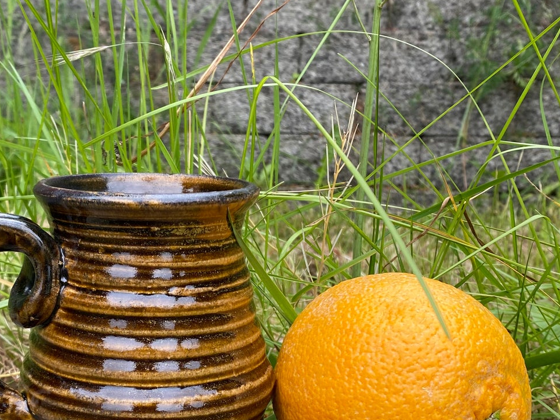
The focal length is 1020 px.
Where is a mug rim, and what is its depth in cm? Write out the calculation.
Pixel: (139, 196)
Edge pixels: (33, 189), (257, 191)
Size in pixels = sqrt((257 - 33)^2 + (191 - 189)^2) = 224 px
Actual size: about 7.5 cm
Distance = focal length * actual size / size in pixels = 1020 * 7.5 / 224 = 34.2 cm
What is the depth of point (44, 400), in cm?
34.6
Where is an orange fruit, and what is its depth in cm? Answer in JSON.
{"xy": [401, 396], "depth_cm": 32.8}
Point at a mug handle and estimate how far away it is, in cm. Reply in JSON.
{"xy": [20, 310], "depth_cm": 34.5}
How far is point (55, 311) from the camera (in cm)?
34.7
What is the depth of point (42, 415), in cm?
34.9
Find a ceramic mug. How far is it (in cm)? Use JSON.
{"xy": [114, 335], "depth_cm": 33.5}
